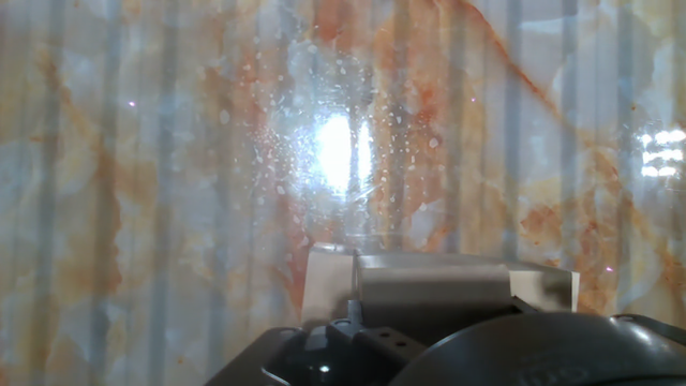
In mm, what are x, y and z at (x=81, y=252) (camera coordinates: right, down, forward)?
(-208, 44, 378)

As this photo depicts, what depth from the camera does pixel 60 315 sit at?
37.6cm

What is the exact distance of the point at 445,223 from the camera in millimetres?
383

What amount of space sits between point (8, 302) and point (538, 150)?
1.416 feet

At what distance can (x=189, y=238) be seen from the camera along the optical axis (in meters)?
0.379

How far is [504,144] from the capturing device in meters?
0.386

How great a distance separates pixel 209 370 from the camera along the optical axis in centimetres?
37.6

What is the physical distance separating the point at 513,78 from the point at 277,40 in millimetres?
192

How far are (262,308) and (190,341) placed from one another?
60 millimetres

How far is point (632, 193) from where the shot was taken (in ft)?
1.267

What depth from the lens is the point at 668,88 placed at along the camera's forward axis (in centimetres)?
39.0

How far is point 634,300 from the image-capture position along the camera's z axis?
0.383 m

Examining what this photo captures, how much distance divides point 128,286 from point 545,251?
327 mm

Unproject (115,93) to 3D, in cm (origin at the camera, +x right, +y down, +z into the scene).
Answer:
(-18.5, -8.0, 38.3)

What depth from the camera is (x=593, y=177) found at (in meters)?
0.386

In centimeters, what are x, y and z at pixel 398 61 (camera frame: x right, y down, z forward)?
(3.9, -10.7, 38.8)

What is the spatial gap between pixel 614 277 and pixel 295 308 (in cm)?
25.2

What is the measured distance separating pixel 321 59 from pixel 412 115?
85 mm
